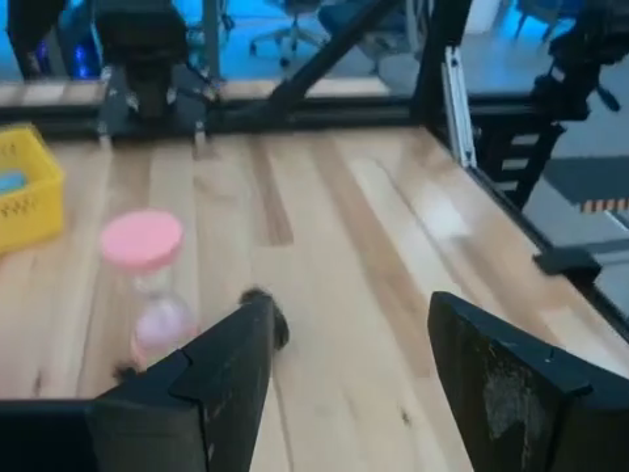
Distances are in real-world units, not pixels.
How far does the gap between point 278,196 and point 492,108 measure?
0.376m

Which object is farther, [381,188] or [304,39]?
[304,39]

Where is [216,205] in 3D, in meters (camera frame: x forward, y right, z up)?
(0.423, -0.097, 0.031)

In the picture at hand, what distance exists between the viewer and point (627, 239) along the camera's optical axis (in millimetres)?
1720

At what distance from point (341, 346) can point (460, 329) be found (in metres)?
0.228

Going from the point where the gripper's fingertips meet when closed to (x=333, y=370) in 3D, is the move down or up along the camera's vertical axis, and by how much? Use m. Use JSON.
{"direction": "down", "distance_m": 0.072}

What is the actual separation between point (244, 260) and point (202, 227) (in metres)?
0.060

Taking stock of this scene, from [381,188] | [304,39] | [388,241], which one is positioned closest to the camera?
[388,241]

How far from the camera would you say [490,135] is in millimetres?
628

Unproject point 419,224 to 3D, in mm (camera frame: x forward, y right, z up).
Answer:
(423, 105, 11)

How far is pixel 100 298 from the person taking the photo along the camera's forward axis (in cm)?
32.3

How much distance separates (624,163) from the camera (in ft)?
7.319

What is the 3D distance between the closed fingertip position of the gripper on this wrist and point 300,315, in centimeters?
22.0

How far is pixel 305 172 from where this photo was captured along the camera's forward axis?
18.98 inches

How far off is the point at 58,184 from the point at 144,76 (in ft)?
0.619

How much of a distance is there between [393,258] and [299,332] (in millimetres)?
118

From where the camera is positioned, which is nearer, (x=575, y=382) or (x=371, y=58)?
(x=575, y=382)

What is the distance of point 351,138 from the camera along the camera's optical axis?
0.552 metres

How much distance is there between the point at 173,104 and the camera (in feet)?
1.691

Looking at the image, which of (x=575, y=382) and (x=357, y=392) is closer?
(x=575, y=382)

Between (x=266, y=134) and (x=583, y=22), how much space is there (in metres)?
0.450

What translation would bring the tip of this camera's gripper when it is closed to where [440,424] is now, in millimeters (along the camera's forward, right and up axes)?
(156, 69, -99)

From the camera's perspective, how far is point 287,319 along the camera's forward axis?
32.1cm

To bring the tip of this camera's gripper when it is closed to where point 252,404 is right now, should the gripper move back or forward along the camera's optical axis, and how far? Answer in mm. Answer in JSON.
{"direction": "back", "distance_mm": 26}

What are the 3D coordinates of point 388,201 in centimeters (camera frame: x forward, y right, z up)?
(45.0, 7.8, 3.7)

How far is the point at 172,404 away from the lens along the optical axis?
56 millimetres

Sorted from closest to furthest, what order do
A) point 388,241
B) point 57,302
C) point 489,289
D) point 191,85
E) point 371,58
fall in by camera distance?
point 57,302 → point 489,289 → point 388,241 → point 191,85 → point 371,58
